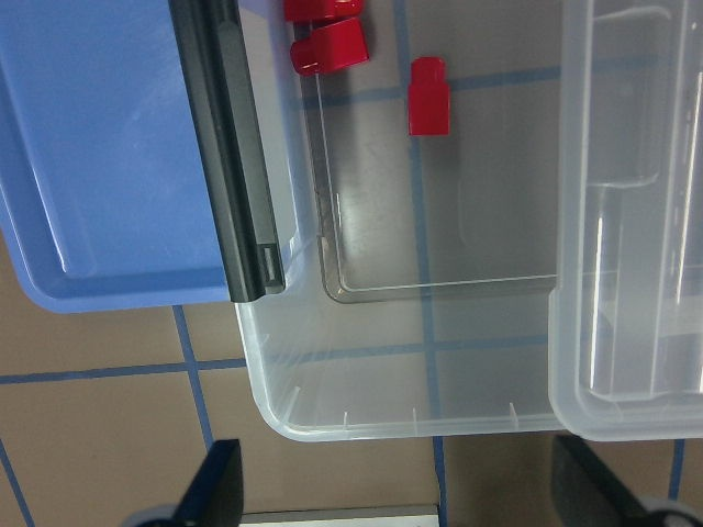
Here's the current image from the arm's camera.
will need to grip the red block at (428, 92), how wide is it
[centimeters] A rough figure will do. 3 centimeters
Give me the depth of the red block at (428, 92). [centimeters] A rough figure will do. 38 centimeters
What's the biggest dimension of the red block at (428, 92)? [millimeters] 58 millimeters
